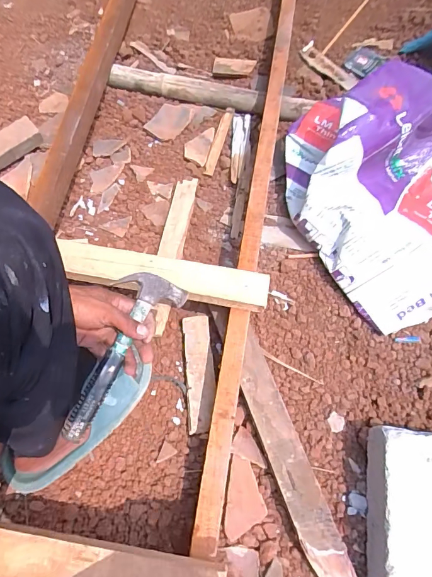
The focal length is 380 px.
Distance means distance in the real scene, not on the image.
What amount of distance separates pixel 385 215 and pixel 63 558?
0.74 metres

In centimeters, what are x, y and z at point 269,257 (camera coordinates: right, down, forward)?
(10.4, -6.1, 78.2)

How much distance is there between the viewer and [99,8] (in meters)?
1.05

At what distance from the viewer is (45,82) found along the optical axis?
0.94 m

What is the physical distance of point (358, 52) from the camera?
982 millimetres

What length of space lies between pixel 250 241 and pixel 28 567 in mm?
560

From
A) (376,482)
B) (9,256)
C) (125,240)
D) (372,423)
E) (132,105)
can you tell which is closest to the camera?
(9,256)

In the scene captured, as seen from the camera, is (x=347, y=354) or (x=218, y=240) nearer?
(x=347, y=354)

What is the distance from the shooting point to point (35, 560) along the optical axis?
435 mm

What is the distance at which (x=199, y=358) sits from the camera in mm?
656

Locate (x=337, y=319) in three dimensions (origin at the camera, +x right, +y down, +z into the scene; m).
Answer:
(0.223, 0.059, 0.727)

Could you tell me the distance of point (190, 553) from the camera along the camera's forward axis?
485 millimetres

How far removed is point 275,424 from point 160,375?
208mm

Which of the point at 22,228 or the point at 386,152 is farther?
the point at 386,152

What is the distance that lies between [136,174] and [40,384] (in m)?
0.64

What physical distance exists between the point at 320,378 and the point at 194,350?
0.23m

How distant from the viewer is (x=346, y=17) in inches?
41.17

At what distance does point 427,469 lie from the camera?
55.1 centimetres

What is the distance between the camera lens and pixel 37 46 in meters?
0.99

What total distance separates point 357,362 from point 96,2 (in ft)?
3.81

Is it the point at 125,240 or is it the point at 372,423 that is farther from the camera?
the point at 125,240

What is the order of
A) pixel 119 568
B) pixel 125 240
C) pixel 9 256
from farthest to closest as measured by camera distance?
pixel 125 240
pixel 119 568
pixel 9 256

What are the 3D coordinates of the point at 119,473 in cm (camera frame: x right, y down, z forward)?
(-15.7, 29.7, 59.0)
